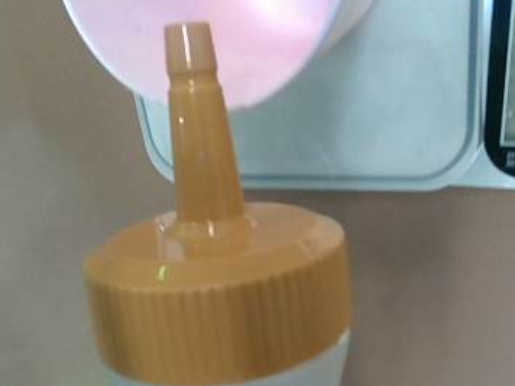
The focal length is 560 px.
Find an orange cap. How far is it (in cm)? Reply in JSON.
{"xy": [222, 289], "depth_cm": 9.6}
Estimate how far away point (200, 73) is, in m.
0.102
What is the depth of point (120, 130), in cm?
30.5
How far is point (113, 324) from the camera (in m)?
0.104
